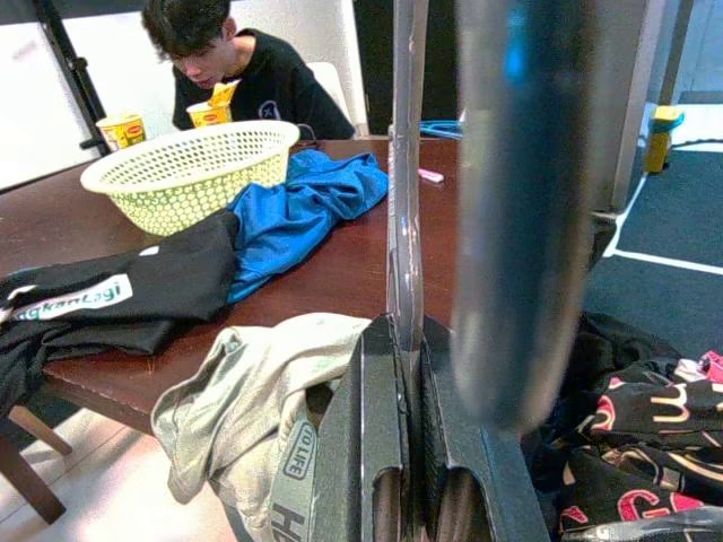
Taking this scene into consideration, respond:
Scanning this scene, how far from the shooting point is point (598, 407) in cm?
53.0

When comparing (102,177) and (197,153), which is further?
(197,153)

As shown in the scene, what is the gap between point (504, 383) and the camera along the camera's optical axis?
0.069 metres

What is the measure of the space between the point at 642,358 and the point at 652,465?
0.230 m

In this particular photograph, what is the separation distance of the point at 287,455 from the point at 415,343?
23.4cm

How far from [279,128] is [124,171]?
0.817 feet

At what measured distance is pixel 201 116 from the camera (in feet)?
3.070

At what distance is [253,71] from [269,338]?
0.979 m

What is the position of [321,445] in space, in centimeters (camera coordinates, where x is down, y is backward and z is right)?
(2.9, -7.3, -0.6)

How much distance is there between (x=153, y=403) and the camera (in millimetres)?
369

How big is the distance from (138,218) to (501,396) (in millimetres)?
639

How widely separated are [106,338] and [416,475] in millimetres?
424

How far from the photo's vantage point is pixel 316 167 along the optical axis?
2.295 ft

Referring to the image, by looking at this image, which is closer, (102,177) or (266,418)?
(266,418)

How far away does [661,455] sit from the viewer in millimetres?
460

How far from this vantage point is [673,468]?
17.69 inches

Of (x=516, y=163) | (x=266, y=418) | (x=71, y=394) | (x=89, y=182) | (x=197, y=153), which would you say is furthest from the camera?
(x=197, y=153)

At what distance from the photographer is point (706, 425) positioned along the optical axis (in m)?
0.459

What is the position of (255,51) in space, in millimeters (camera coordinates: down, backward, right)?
(-535, -1138, -264)

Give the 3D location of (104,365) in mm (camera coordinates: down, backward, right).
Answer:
(91, -415, -234)

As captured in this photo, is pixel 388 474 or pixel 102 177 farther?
pixel 102 177

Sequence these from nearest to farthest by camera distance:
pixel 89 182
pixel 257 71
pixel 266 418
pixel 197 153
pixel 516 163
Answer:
pixel 516 163, pixel 266 418, pixel 89 182, pixel 197 153, pixel 257 71

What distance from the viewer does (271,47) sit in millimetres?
1151
